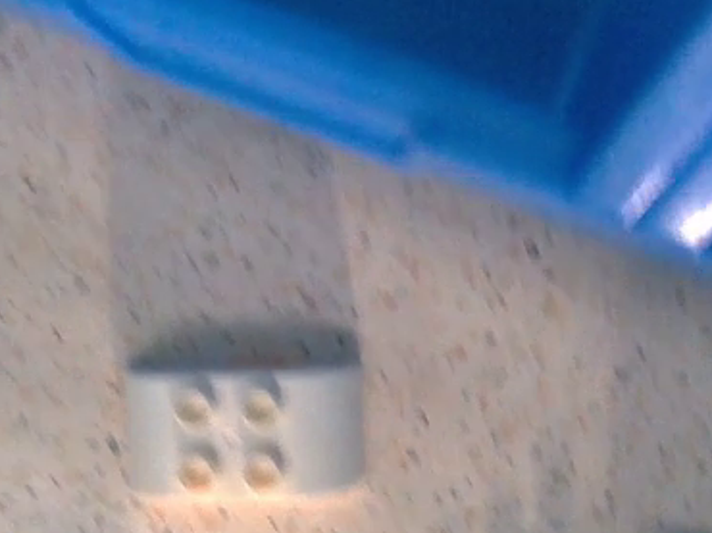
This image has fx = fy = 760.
The spot at (276, 318) is at a depth of 20.0 cm.
Going straight from the spot at (328, 272) to the white brick @ (247, 428) covers 4.7 cm.
The camera is separated from the spot at (668, 455) by 19.7 cm.
The picture puts the white brick @ (247, 428) at a depth of 17.9 cm.
For the spot at (25, 210) versus the spot at (326, 108), the deeper object is the spot at (25, 210).
The depth at the spot at (328, 272) is 19.9 cm.
The distance from the camera to the spot at (222, 341) is 20.0 cm.
The range from the camera to the spot at (222, 418) is 17.9 cm.
